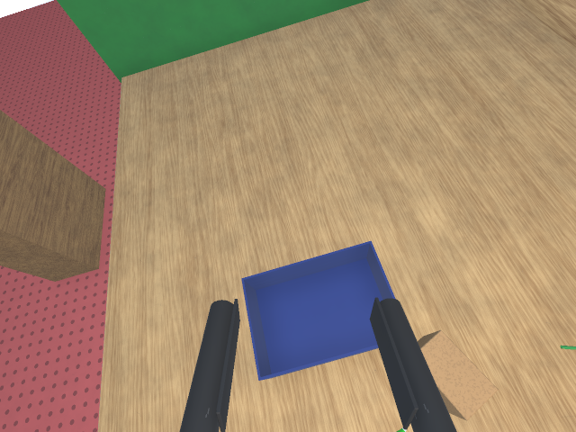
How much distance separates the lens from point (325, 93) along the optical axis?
0.66m

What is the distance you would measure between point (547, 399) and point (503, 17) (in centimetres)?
77.6

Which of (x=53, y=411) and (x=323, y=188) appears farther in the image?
(x=53, y=411)

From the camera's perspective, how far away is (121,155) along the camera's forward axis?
671 millimetres

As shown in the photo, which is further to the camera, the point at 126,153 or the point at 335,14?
the point at 335,14

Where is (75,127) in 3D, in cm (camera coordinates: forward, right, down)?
(223.1, -163.5, -68.1)

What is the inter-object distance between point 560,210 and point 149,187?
2.417 feet

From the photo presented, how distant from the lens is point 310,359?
41.4 cm

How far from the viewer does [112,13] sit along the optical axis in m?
0.68

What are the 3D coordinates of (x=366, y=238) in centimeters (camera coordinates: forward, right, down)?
(48.5, 13.1, 3.8)

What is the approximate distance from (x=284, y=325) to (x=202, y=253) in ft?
0.64

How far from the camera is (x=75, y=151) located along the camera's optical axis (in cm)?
210.4

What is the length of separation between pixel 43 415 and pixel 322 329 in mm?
1641

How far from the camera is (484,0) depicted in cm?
71.2

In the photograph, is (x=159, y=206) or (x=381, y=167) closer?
(x=381, y=167)

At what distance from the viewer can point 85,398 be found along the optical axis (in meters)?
1.33

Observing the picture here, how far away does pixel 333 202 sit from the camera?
1.727 ft

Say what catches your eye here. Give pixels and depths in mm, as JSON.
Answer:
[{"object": "bin", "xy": [314, 310], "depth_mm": 444}, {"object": "box", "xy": [455, 375], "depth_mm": 312}]
